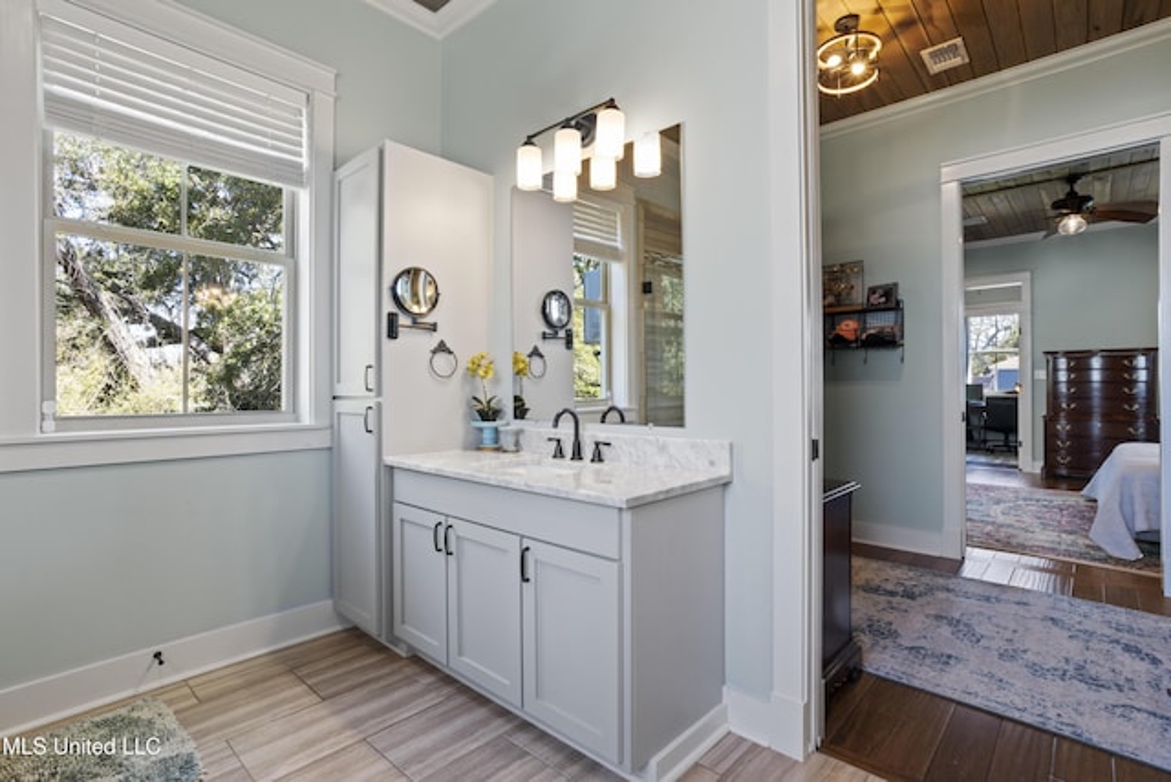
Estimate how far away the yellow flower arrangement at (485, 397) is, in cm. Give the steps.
Opposite edges: (478, 352), (489, 421)
Physical span ≈ 32.7 cm
Span in pixels = √((489 − 478)² + (421 − 352)²) = 70 px
Focal length ≈ 590 px
Distance = focal length × physical span ÷ span in pixels = 590 × 32.7 ÷ 70 = 275.6 cm
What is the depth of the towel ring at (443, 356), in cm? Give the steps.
Opposite edges: (442, 339), (442, 379)
Physical span ≈ 17.8 cm
Span in pixels = 379 − 339 = 40 px
Distance = focal length × physical span ÷ span in pixels = 590 × 17.8 ÷ 40 = 262.6 cm
